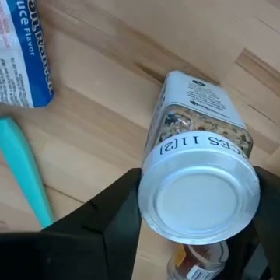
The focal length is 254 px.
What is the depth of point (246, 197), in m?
0.091
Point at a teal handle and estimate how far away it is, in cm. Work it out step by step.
Location: (18, 167)
Endpoints: (13, 175), (36, 162)
Span in the image = sqrt((36 - 13)**2 + (175 - 162)**2) = 26 px
Physical span ~ 2.0 cm
Depth = focal length * physical span / span in the image = 254 * 2.0 / 26 = 19.5 cm
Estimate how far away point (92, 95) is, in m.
0.184
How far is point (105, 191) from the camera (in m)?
0.082
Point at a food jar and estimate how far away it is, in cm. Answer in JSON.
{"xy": [200, 167], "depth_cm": 8.5}
